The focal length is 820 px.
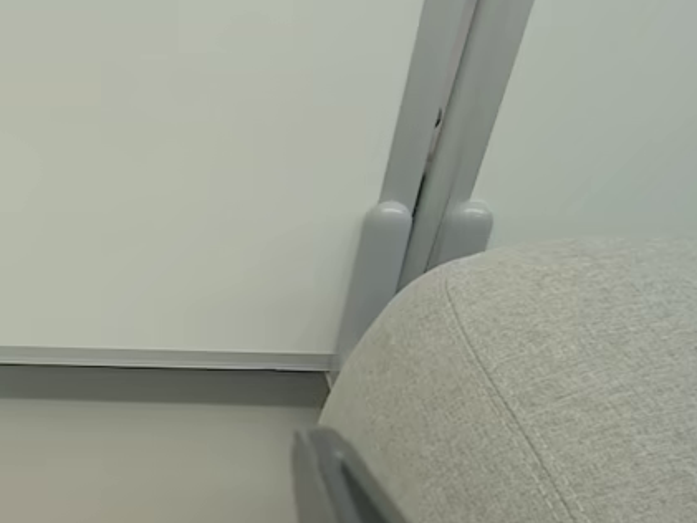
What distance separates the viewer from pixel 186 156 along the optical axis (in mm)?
665

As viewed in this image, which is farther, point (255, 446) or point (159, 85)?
point (255, 446)

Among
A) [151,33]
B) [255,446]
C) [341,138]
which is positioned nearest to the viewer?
[151,33]

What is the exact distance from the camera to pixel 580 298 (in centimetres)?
41.0

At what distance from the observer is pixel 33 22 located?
585 mm

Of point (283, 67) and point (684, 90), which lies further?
point (684, 90)

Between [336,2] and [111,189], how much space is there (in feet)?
0.71

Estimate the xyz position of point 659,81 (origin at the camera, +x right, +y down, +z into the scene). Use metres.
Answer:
(0.225, -0.131, 0.730)

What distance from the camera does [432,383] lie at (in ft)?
1.30

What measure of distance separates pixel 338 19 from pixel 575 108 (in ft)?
0.67

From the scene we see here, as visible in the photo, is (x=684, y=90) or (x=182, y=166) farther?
(x=684, y=90)

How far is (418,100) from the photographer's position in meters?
0.70

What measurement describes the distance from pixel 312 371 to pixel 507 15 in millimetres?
388

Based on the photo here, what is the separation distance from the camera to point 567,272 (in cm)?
43.1

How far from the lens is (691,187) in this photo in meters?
0.79

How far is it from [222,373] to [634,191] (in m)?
0.40

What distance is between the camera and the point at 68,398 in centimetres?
77.8

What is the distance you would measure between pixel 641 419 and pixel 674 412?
0.038 ft

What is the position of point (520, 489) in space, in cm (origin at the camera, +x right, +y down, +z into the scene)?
(6.3, 8.6, 32.7)

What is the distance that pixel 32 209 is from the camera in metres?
0.65

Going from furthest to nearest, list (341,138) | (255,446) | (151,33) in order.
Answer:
(255,446) > (341,138) > (151,33)

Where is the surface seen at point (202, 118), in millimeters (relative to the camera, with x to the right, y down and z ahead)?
(-113, -113, 654)

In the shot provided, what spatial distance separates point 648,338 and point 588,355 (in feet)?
0.08
